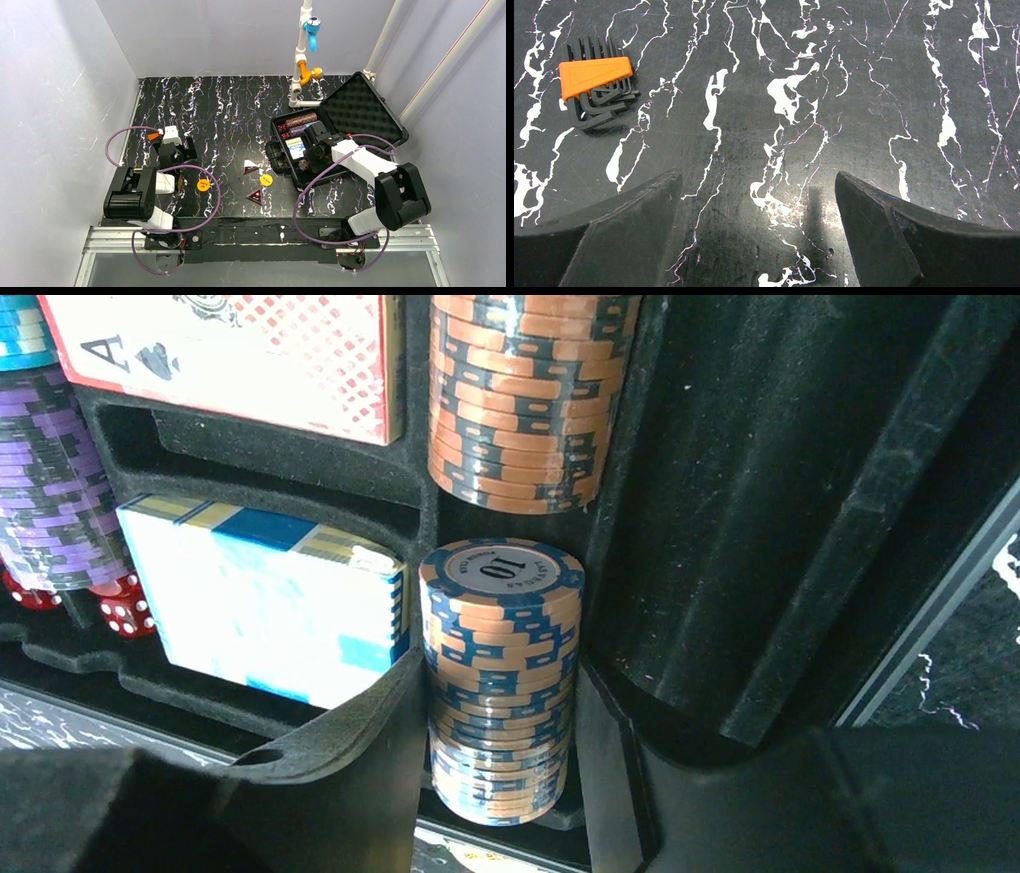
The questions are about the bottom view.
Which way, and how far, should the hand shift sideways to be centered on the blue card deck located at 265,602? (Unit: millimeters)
Looks like 74 mm left.
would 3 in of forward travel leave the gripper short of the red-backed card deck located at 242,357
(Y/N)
N
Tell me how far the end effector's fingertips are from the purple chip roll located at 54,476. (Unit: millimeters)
140 mm in a straight line.
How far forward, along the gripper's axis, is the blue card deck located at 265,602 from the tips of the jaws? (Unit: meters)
Something like 0.020 m.
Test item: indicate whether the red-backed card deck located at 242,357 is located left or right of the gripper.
I'm going with left.
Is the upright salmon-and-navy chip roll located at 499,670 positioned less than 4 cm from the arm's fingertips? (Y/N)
Y
